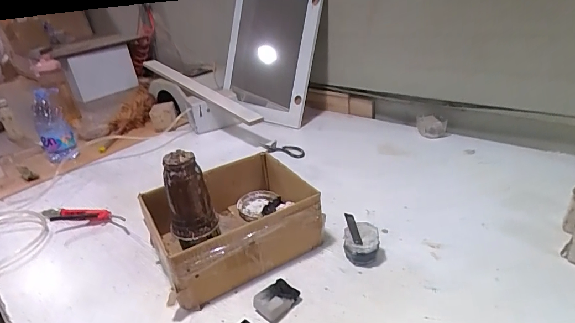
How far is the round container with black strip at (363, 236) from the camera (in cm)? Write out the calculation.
Endpoints: (352, 215), (353, 263)
Physical span ≈ 9.7 cm
Span in pixels = √((353 - 352)² + (263 - 215)²) = 48 px
Focal length ≈ 370 px
Depth = focal length × physical span / span in pixels = 370 × 9.7 / 48 = 74.8 cm
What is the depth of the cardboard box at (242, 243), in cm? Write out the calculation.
Endpoints: (155, 251), (321, 195)
Physical span ≈ 37.9 cm
Span in pixels = √((321 - 155)² + (251 - 195)²) = 175 px
Depth = focal length × physical span / span in pixels = 370 × 37.9 / 175 = 80.1 cm
